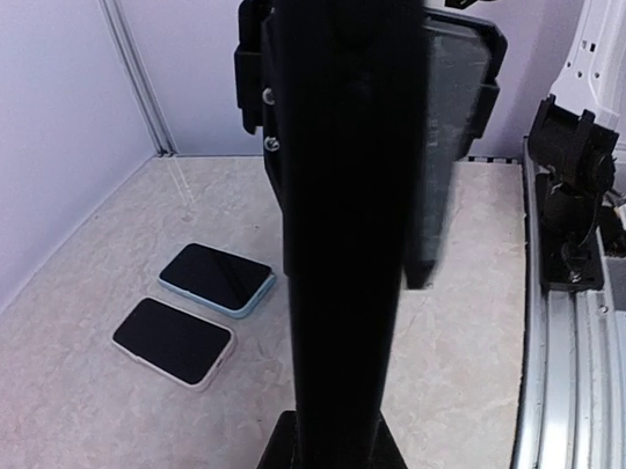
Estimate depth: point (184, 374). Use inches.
It's about 15 inches away.
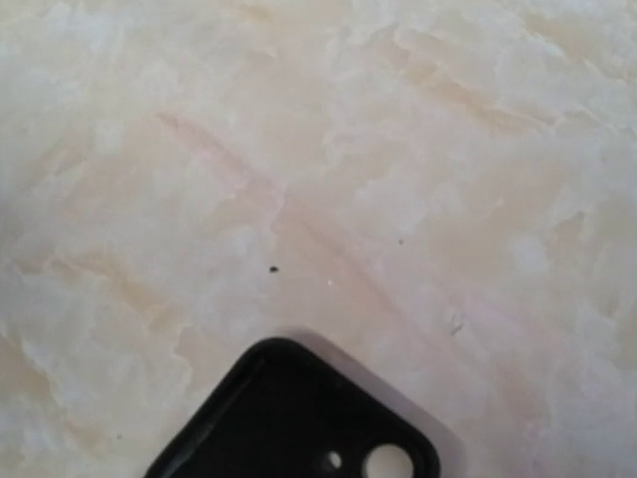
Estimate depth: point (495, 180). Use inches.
It's about 9 inches away.
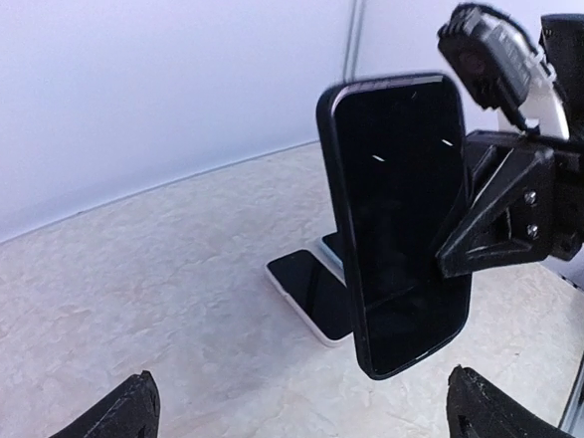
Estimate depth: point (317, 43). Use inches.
It's about 28 inches away.
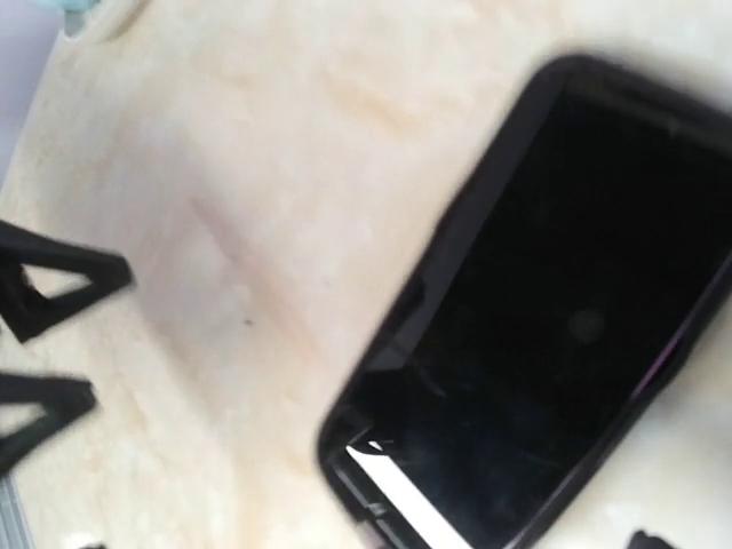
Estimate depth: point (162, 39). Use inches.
It's about 14 inches away.
